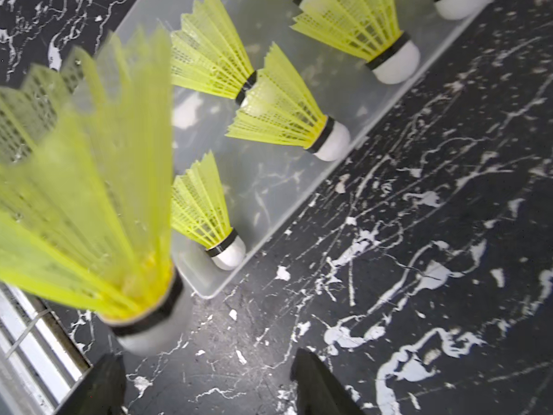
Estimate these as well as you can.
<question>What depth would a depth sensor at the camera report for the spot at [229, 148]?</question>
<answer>about 24.7 cm</answer>
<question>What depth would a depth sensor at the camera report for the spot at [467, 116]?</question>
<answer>about 23.6 cm</answer>
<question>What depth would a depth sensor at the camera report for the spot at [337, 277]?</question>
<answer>about 24.5 cm</answer>
